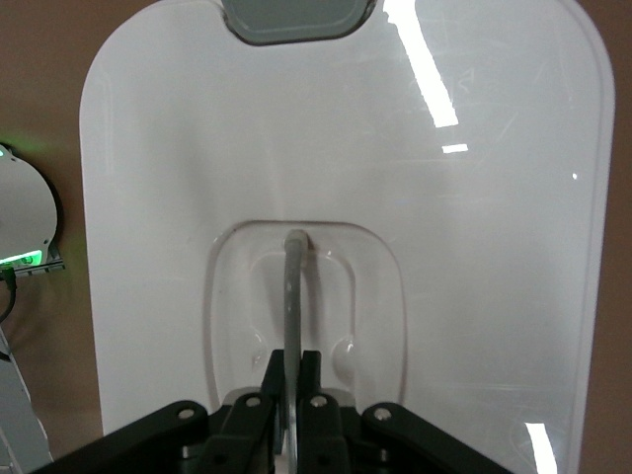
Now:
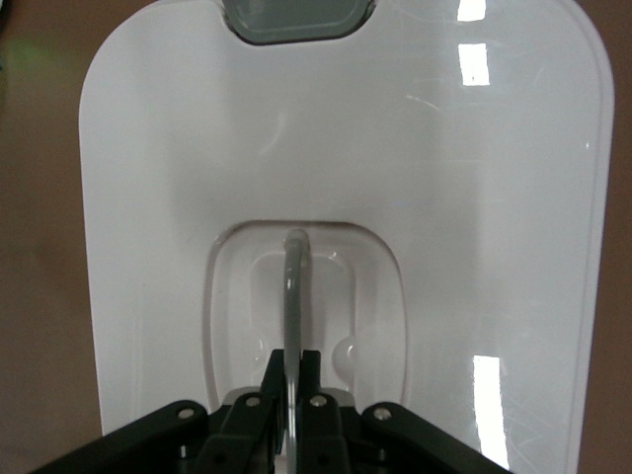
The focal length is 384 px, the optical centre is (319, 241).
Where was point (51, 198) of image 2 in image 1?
hidden
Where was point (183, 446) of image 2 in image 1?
on the gripper
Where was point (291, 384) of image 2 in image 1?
moved
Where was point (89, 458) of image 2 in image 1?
on the gripper
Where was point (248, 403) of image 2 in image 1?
on the gripper
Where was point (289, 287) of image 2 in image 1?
moved
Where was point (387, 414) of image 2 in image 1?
on the gripper
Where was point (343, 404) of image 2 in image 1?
on the gripper
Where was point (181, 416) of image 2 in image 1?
on the gripper
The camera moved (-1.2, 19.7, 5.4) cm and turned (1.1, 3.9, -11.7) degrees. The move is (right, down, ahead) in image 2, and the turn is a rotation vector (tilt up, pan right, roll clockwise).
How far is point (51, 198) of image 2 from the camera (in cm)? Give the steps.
Match in image 1: hidden, so can't triangulate
Estimated depth ≈ 53.2 cm
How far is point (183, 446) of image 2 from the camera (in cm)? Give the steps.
Match in image 1: it moves with the camera, so can't triangulate
Estimated depth ≈ 10.6 cm
